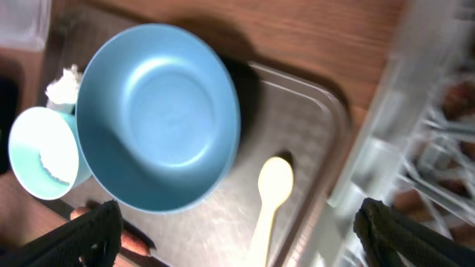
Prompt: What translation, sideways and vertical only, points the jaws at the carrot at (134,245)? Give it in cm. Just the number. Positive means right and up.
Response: (-13.6, -20.1)

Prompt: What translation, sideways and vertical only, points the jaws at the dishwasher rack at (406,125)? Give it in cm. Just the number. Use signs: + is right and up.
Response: (12.0, 0.6)

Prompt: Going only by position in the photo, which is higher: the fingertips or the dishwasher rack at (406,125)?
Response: The dishwasher rack at (406,125)

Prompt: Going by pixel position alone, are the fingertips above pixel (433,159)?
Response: No

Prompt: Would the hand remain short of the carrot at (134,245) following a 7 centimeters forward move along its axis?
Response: Yes

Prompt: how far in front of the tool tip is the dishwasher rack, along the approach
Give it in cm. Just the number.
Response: 8.4

